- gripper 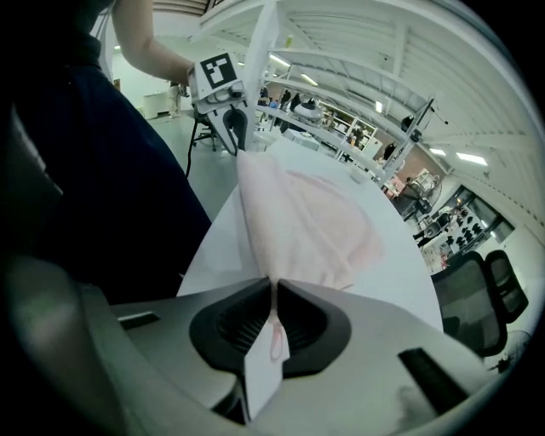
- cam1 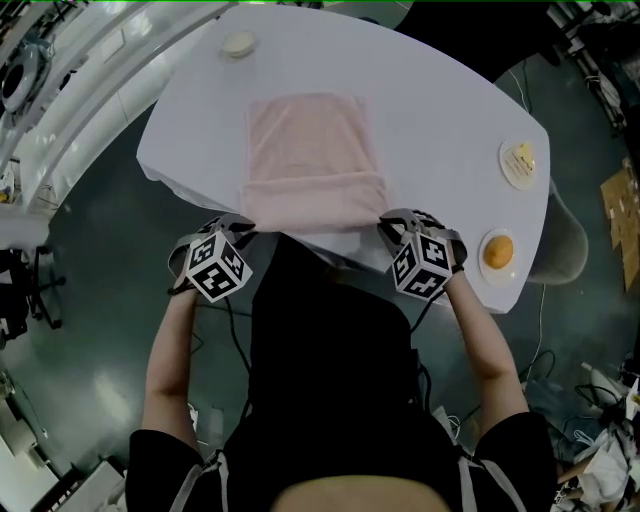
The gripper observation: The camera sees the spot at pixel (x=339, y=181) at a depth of 44 cm.
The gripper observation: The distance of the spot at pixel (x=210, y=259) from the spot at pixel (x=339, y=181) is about 48 cm.
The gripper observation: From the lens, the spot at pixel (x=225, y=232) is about 19 cm away.
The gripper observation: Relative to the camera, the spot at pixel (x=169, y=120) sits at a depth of 243 cm.
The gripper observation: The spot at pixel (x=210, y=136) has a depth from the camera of 184 cm.
